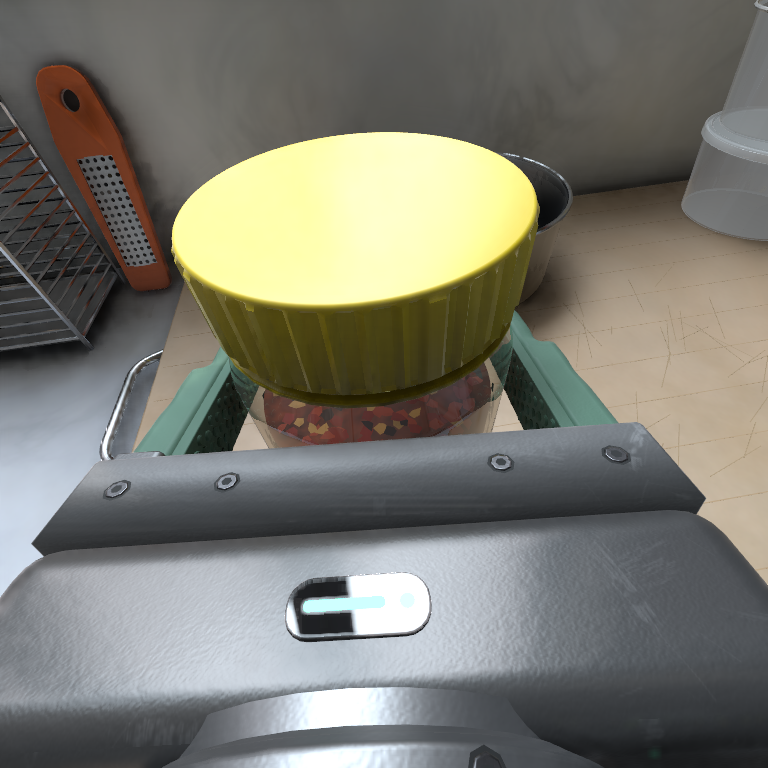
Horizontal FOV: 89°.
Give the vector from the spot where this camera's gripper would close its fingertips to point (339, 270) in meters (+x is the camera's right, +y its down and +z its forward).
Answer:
(-0.005, -0.005, -0.084)

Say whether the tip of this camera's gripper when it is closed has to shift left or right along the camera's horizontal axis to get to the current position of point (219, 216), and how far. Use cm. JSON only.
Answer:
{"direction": "left", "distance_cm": 3.6}

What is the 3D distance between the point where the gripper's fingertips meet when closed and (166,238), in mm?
439

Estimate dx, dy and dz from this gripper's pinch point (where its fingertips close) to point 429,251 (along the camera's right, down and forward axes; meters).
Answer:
(0.014, -0.009, -0.082)

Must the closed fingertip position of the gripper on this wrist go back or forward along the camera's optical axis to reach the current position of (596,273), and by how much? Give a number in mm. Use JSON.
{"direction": "forward", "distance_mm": 221}

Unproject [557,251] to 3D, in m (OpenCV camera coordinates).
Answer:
(0.183, -0.140, 0.413)

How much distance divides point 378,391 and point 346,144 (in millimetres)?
85

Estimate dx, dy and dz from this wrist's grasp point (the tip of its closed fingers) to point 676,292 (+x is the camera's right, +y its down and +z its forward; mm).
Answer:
(272, -65, 195)

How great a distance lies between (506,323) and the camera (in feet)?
0.337

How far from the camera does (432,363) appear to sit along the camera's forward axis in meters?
0.086

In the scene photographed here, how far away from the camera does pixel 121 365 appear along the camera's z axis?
380 millimetres

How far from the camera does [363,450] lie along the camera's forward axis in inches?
3.02

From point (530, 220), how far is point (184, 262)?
76 mm

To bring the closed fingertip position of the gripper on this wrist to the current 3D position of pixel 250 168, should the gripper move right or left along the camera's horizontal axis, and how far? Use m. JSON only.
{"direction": "left", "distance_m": 0.035}

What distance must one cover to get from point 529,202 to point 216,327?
7.9 cm

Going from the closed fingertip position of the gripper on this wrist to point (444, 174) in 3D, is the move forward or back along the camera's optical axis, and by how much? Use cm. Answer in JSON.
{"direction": "back", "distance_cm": 5.8}

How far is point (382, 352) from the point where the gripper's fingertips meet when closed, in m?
0.082

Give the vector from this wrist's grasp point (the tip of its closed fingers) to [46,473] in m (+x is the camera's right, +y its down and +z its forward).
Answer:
(-0.259, 0.088, 0.143)

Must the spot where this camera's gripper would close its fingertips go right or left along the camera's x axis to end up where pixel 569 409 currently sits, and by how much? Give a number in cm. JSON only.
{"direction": "right", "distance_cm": 5.2}

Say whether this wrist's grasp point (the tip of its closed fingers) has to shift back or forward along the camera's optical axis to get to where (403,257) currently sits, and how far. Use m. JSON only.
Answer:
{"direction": "back", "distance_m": 0.083}
